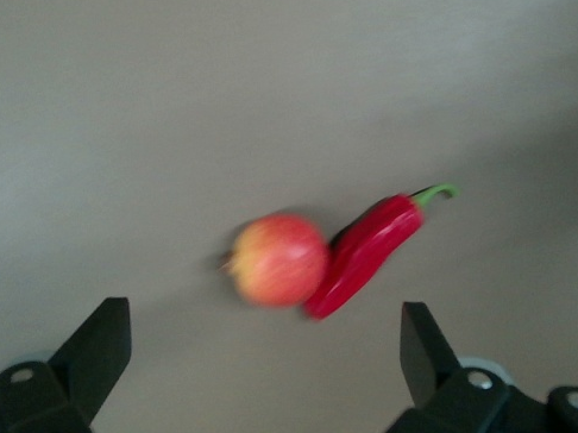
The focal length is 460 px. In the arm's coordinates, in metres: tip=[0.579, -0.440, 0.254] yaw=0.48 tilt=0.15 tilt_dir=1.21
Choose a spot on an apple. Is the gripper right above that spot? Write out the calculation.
Apple: pixel (276, 264)
Going straight down, the gripper lands at: (253, 235)
Gap right in the picture ≈ 0.018 m
Gap up in the picture ≈ -0.020 m
Picture right, in the arm's axes = (cos(yaw), sin(yaw)) = (cos(0.48), sin(0.48)) = (0.887, 0.462)
Picture up, in the arm's axes = (-sin(yaw), cos(yaw)) = (-0.462, 0.887)
Move = gap right * picture right + gap up * picture up = 0.018 * (0.887, 0.462) + (-0.020) * (-0.462, 0.887) = (0.025, -0.009) m
New position = tip + move = (0.579, -0.440) + (0.025, -0.009) = (0.604, -0.449) m
Length of the move = sqrt(0.025^2 + (-0.009)^2) = 0.027 m
Lined up (within 0.02 m)? 0.027 >= 0.02, so no
